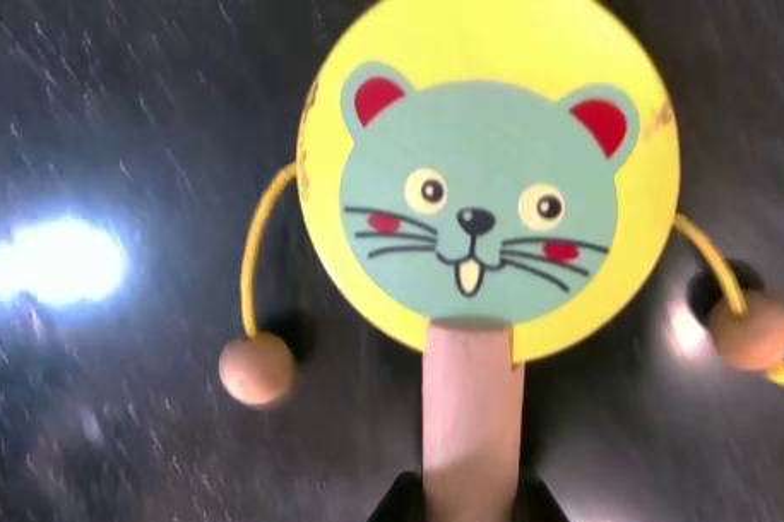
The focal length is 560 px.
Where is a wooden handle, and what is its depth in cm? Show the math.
Location: (468, 428)
Opposite edges: (421, 469), (519, 471)
Size in pixels = sqrt((519 - 421)^2 + (471 - 469)^2) = 98 px
Real size: about 1.4 cm
Depth = focal length * real size / size in pixels = 560 * 1.4 / 98 = 8.0 cm
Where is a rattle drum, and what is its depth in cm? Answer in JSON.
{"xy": [490, 175], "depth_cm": 6.4}
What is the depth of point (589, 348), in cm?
9.0
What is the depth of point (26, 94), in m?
0.081
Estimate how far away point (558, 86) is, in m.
0.061
